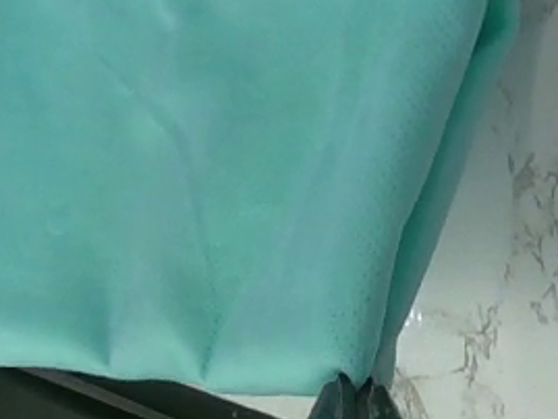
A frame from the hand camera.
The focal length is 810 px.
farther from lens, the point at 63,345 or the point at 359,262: The point at 63,345
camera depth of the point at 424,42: 0.172 metres
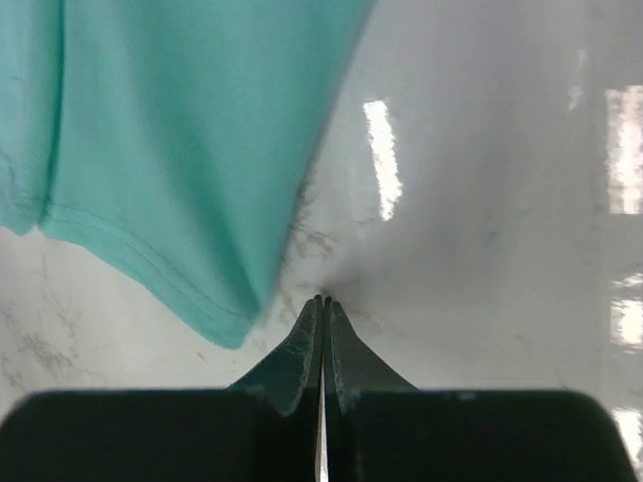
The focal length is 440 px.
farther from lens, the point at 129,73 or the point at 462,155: The point at 129,73
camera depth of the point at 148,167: 0.153 metres
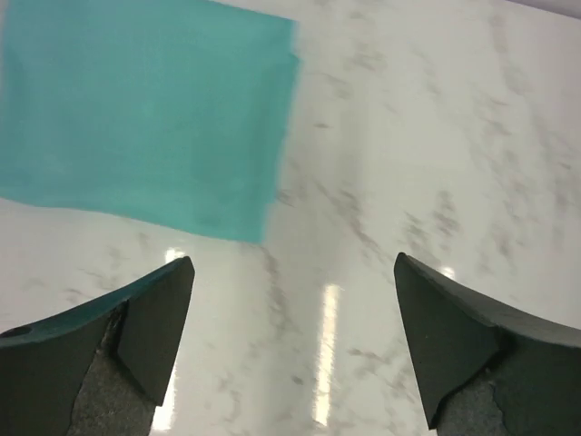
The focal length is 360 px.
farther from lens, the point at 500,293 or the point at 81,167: The point at 500,293
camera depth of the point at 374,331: 0.361 metres
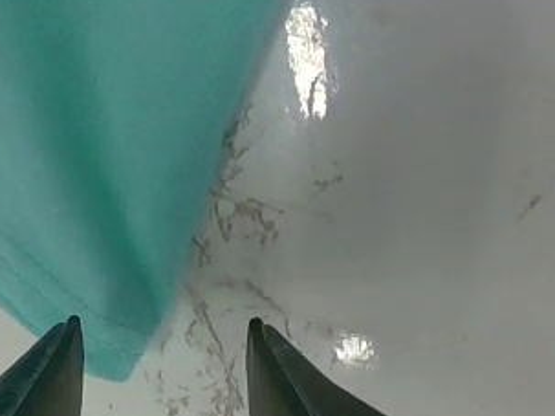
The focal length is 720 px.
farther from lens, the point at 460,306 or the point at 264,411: The point at 460,306
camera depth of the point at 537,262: 0.143 metres
